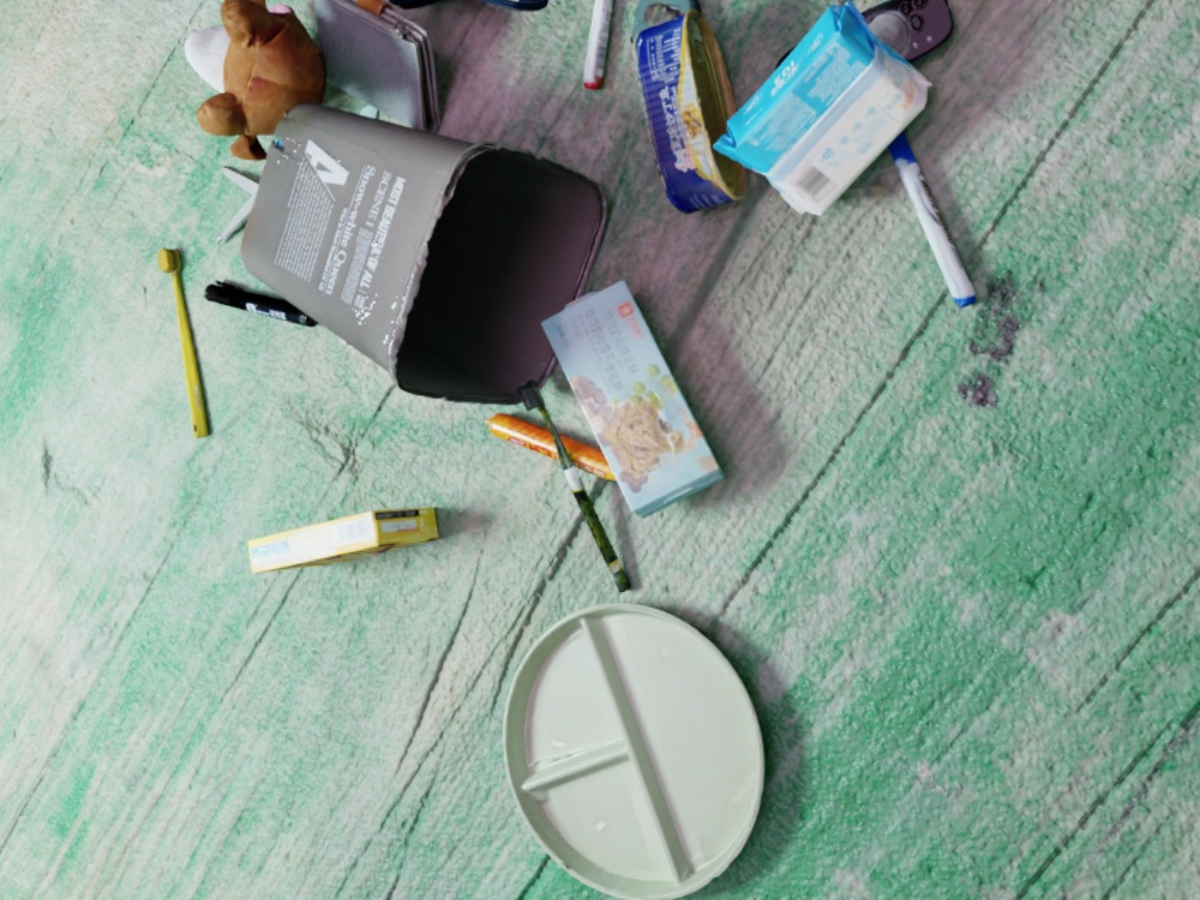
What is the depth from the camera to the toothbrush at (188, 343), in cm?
125.3
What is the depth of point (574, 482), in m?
1.031
